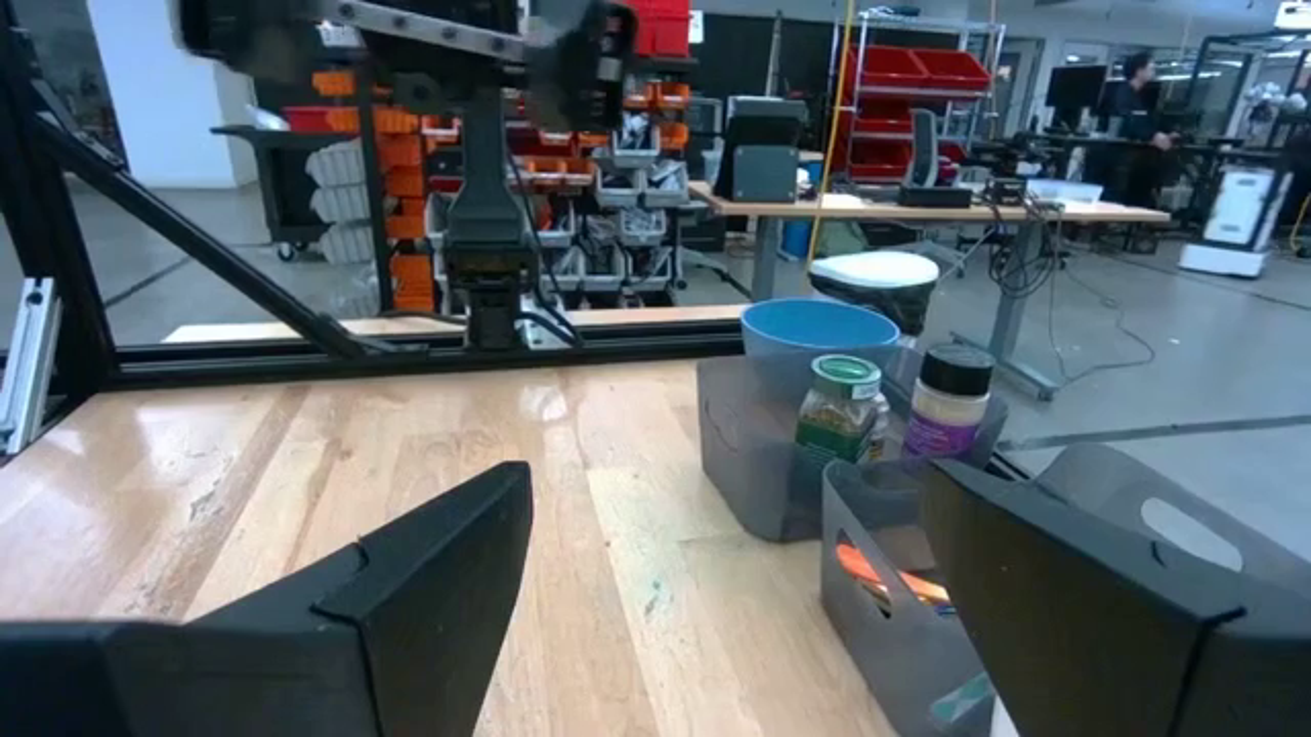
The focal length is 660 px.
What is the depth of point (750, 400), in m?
0.549
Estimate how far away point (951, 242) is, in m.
4.826
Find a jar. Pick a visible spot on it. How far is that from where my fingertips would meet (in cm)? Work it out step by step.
Where the fingertips would meet: at (723, 484), depth ≈ 10.9 cm
Jar: at (953, 385), depth ≈ 43.5 cm
Forward = object depth − fingertip depth = 43.5 − 10.9 = 32.6 cm
Right of the fingertips ≈ 18.3 cm
Down from the fingertips ≈ -0.9 cm
Straight-line distance = √(forward² + right² + down²) = √(32.6² + 18.3² + (-0.9)²) = 37.4 cm
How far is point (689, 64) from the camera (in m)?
2.156
